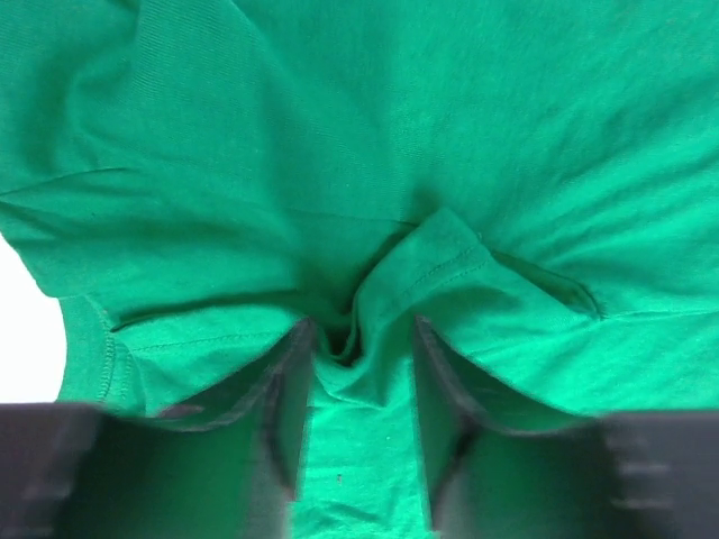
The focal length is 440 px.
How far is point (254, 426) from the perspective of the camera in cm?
6.8

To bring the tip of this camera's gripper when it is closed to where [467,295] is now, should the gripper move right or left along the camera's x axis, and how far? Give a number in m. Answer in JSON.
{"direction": "right", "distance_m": 0.037}

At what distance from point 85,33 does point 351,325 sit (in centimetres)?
11.8

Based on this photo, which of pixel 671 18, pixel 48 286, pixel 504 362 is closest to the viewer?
pixel 671 18

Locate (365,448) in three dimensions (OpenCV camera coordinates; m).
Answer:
(0.000, 0.086, 0.214)

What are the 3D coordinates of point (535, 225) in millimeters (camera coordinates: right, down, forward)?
(59, -16, 152)

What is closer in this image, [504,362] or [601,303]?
[601,303]

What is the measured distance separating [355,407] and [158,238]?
0.360 feet

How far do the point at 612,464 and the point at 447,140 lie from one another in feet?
0.392

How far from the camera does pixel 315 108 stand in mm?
130

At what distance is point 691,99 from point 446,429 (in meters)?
0.126

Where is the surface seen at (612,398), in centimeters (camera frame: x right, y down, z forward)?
(11.3, 5.8, 20.0)

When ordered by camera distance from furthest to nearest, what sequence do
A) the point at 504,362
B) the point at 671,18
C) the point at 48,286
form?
the point at 504,362
the point at 48,286
the point at 671,18

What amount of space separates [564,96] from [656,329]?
0.109 meters

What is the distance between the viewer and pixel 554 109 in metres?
0.134

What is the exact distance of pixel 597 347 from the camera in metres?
0.185

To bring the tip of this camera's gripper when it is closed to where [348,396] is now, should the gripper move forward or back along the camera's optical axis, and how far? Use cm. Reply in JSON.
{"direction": "forward", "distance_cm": 2.2}

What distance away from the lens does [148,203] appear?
0.143 meters

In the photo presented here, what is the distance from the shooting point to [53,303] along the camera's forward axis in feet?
0.563

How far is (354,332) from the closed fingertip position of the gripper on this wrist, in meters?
0.015

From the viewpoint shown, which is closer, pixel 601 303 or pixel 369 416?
pixel 601 303

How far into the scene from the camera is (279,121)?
130 millimetres

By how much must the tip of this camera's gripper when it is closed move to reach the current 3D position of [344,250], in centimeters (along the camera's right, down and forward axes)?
(-0.6, -2.6, 0.5)

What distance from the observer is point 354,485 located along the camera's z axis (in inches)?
9.00

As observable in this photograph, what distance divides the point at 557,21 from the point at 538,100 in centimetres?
2.1

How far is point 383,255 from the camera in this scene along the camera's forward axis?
0.155m

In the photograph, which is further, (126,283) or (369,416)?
(369,416)
